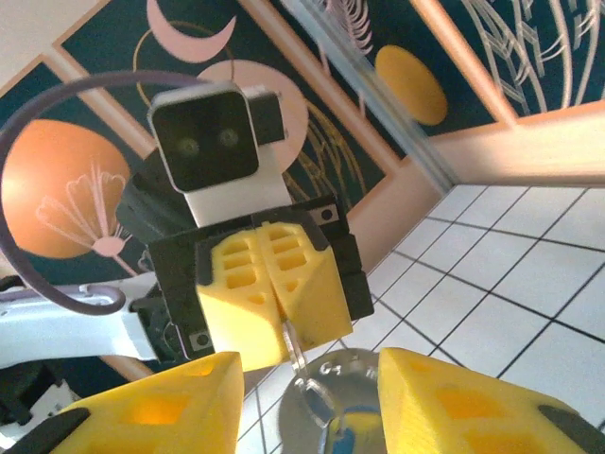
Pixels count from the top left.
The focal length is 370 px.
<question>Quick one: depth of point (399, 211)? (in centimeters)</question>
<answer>84.6 centimeters</answer>
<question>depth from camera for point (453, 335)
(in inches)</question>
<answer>19.0 inches</answer>
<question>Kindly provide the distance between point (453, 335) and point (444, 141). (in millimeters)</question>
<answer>426 millimeters</answer>
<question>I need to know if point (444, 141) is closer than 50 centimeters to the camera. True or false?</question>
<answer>false</answer>
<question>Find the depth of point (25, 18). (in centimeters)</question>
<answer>65.8 centimeters</answer>
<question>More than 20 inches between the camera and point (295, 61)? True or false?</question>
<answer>true</answer>
